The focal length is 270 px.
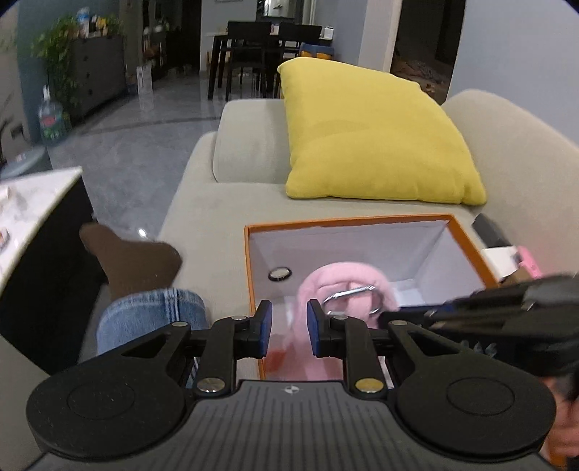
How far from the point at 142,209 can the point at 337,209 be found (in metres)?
0.92

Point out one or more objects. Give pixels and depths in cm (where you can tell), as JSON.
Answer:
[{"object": "yellow cushion", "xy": [369, 134], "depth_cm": 43.4}, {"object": "carabiner", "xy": [349, 294]}]

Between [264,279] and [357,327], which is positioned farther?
[264,279]

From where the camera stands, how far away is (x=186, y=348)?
0.09m

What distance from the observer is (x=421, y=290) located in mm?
311

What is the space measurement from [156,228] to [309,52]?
2.39m

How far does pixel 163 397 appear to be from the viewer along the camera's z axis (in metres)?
0.05

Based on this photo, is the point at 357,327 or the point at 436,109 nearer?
the point at 357,327

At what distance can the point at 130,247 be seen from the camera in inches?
12.20

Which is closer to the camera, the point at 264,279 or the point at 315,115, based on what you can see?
the point at 264,279

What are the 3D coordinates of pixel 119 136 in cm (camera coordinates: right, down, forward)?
(-127.9, -86.9, 158.4)

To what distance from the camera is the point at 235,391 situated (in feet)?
0.20

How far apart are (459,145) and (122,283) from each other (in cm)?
66.7

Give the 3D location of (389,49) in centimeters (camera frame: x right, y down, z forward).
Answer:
(85.6, -176.3, 172.3)

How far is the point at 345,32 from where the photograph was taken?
1951mm

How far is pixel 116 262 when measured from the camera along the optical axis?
0.29 metres

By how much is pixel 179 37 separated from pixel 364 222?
4.77m

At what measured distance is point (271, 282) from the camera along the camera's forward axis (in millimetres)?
263
